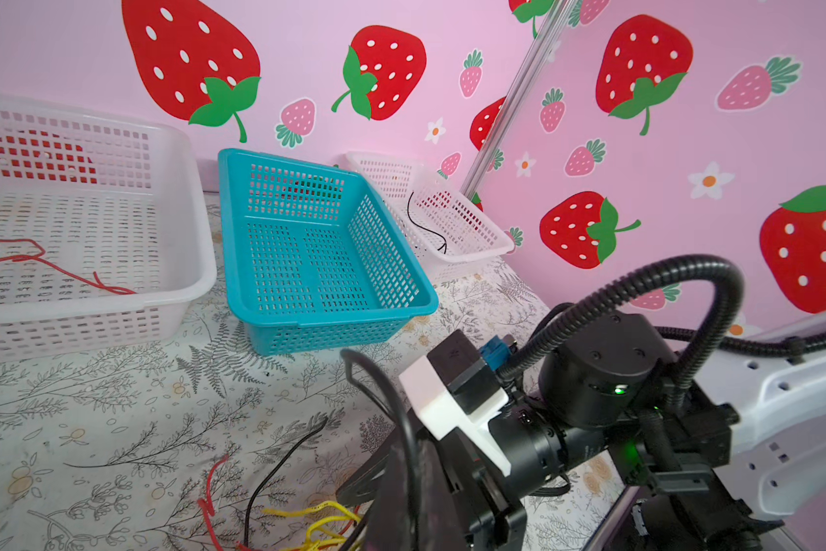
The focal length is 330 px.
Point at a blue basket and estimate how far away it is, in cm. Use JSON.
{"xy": [327, 282], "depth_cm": 55.1}
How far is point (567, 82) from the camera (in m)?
0.79
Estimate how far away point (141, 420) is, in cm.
31.9
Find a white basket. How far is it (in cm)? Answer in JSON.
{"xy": [76, 180], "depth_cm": 47.3}
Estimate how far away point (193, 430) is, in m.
0.33
